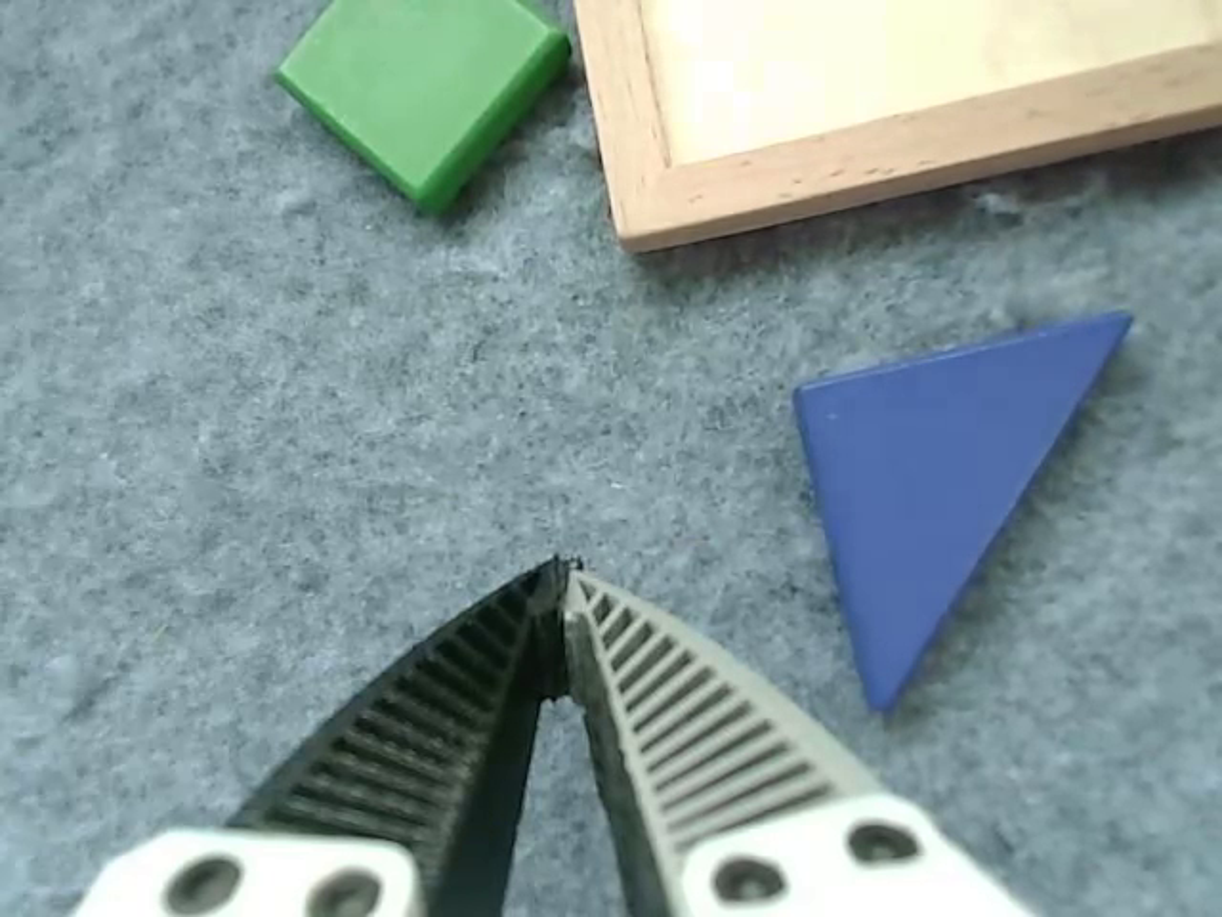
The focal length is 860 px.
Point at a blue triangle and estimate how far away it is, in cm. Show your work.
Position in the image: (927, 447)
Endpoints: (802, 387), (1007, 515)
Span in pixels = √((1007 − 802)² + (515 − 387)²) = 242 px
True span ≈ 3.2 cm
Depth = focal length × true span ÷ span in pixels = 860 × 3.2 ÷ 242 = 11.4 cm
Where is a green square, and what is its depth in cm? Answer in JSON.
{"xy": [422, 85], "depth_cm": 13.5}
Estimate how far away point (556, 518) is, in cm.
13.6
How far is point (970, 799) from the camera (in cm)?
12.3
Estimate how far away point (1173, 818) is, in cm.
11.8
